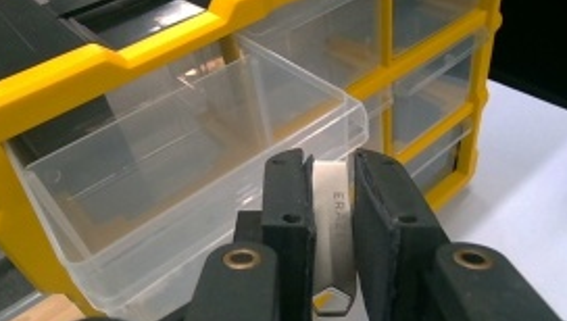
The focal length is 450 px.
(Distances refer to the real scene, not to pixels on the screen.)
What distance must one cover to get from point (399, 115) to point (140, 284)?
0.930ft

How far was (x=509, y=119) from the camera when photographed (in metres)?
0.596

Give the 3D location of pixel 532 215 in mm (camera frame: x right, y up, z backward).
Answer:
(264, -59, -477)

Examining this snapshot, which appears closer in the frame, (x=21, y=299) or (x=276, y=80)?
(x=276, y=80)

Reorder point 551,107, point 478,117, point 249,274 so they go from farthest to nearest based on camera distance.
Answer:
point 551,107
point 478,117
point 249,274

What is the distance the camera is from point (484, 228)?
474mm

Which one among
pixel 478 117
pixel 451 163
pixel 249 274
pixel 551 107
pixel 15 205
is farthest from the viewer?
pixel 551 107

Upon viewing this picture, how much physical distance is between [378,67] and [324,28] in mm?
68

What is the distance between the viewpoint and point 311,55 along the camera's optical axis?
0.936ft

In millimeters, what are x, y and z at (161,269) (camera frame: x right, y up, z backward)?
(-39, -35, -143)

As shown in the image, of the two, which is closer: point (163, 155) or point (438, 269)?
point (438, 269)

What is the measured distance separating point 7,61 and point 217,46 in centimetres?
9.5

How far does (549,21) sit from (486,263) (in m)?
1.203

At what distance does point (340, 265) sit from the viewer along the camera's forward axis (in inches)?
3.46

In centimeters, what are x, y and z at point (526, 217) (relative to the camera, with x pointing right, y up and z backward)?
(25.7, -6.1, -47.7)

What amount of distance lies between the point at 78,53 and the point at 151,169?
6.2 centimetres

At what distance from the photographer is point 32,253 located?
0.678ft

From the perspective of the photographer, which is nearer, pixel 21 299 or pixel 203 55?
pixel 203 55

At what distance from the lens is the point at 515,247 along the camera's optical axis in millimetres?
452

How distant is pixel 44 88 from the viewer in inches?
7.11

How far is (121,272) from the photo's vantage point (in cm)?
13.6

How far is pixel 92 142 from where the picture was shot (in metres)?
0.191

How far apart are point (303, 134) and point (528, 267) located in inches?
14.58
